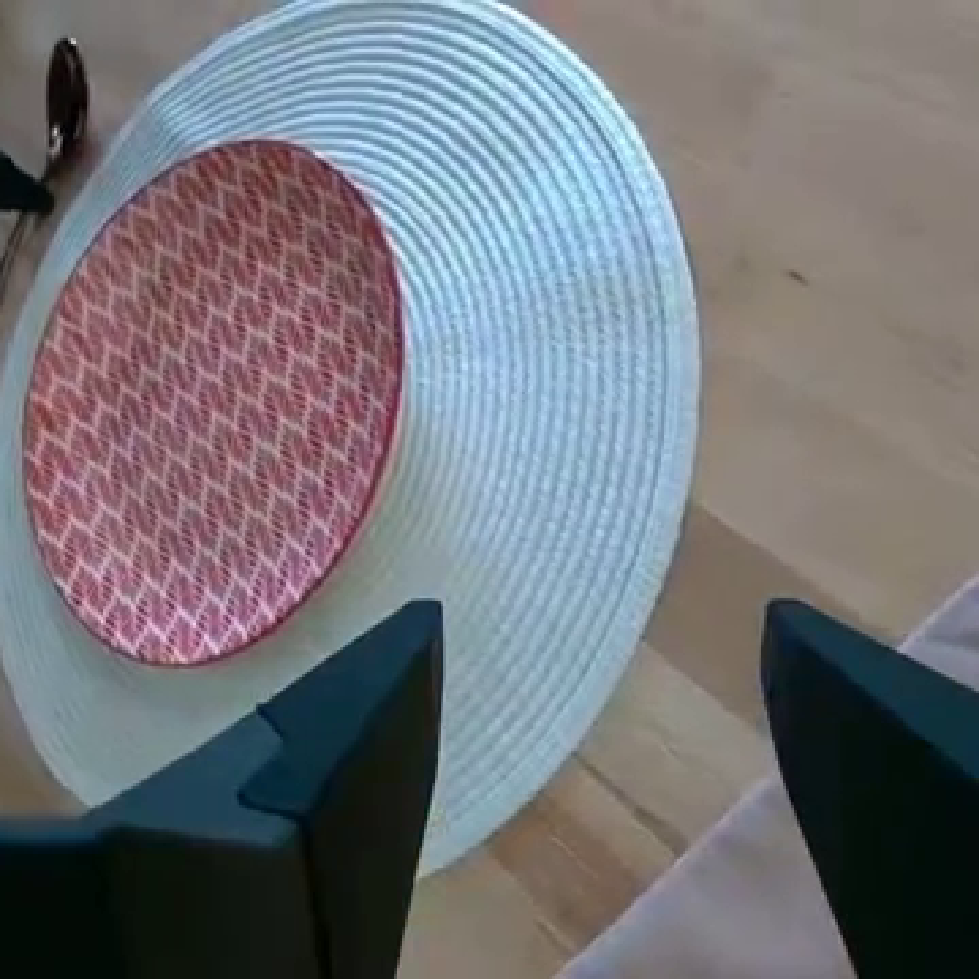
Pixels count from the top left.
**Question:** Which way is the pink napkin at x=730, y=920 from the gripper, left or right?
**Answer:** Right

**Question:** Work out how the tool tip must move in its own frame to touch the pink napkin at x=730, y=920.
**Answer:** Right 1.7 in, down 5.6 in, forward 3.7 in

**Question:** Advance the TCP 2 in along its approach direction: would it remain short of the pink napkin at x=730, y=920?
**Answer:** Yes

